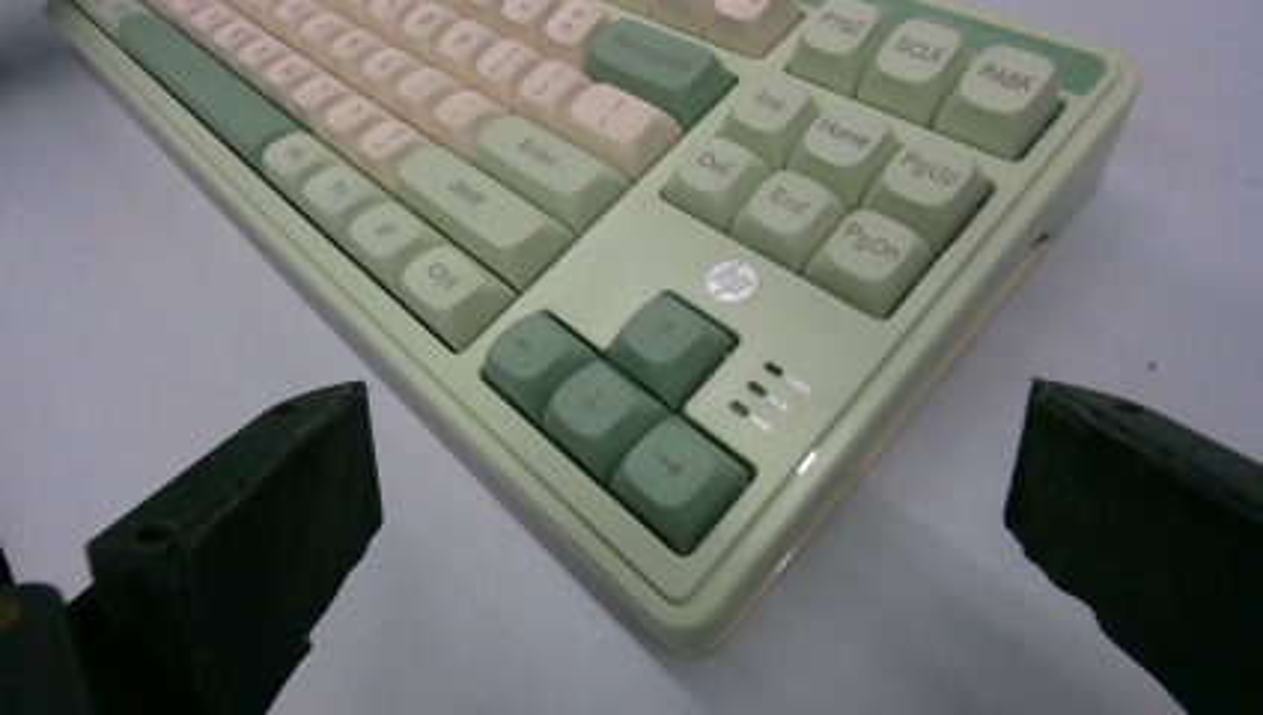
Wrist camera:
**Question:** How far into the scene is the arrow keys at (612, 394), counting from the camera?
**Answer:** 11.8 cm

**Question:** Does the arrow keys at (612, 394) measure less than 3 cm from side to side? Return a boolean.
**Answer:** True

